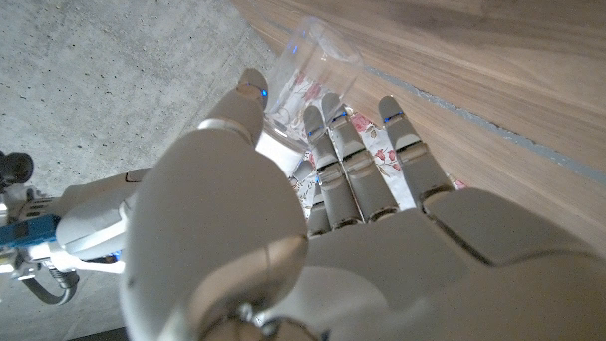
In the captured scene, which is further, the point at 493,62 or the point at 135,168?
the point at 135,168

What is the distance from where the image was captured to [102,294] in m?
0.982

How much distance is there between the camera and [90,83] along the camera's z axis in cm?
57.7

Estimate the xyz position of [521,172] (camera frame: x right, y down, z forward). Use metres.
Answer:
(0.248, 0.003, 0.257)

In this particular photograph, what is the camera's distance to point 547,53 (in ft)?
0.435

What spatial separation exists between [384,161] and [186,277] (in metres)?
0.556

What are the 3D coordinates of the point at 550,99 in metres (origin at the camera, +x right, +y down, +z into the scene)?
(0.167, -0.044, 0.154)

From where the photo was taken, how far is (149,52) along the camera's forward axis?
61.1cm

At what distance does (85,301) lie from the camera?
3.120 feet

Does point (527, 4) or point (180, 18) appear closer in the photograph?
point (527, 4)

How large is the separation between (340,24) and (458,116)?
174 millimetres

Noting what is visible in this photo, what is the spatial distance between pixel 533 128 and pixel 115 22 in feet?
2.644

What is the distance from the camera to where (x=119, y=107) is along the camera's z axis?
2.102 feet

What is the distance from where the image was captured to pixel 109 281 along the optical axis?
0.965 m

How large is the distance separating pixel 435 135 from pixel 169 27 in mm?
701

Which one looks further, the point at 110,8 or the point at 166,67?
the point at 166,67

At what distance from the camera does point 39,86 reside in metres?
0.528

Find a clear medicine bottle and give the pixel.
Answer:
(313, 57)
